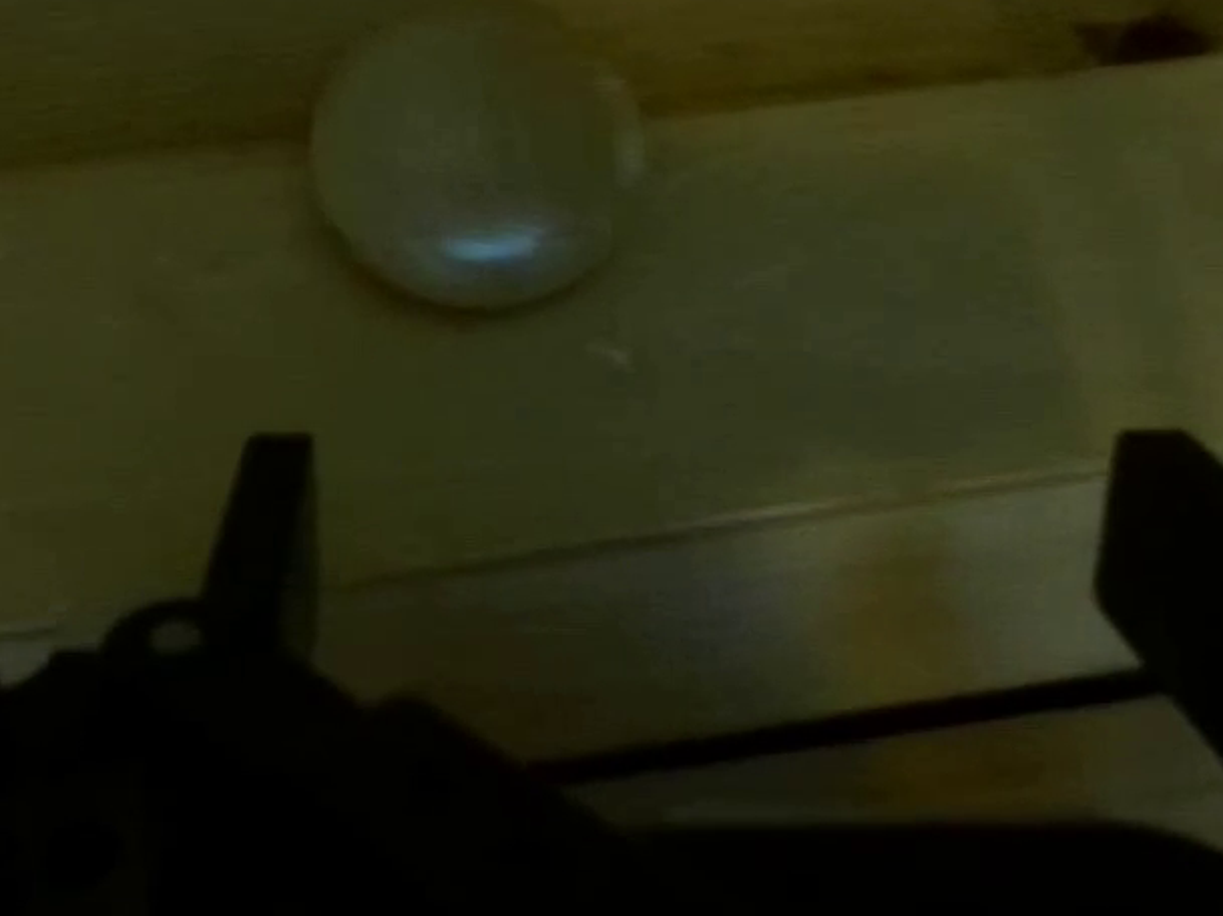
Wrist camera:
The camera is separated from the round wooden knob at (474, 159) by 191mm.
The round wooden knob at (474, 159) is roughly 45mm across.
